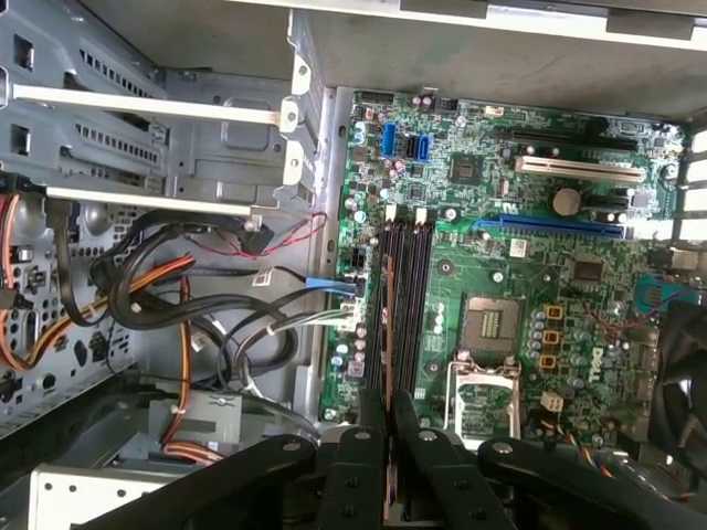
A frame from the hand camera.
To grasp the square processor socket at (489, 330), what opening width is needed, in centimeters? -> 4.0 centimeters
